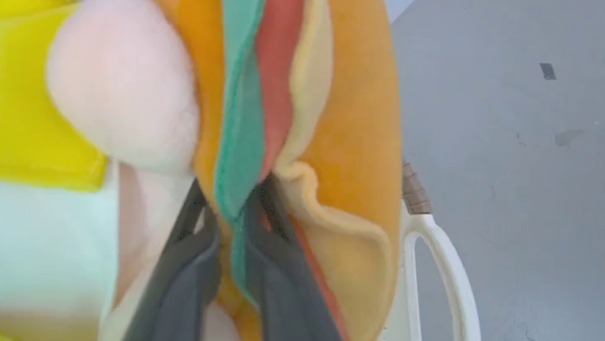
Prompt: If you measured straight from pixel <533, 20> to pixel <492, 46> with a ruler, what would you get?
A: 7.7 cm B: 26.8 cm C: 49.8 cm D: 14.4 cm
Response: A

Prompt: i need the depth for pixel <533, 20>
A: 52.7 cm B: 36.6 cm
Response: A

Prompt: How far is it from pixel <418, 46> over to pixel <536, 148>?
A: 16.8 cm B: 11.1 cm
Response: A

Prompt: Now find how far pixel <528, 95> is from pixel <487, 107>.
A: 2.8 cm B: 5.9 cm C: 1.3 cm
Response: B

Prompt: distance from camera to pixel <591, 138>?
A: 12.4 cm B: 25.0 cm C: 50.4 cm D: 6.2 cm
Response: C

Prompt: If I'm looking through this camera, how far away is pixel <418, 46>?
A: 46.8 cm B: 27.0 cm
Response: A

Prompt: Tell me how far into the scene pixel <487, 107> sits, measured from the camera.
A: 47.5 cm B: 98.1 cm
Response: A

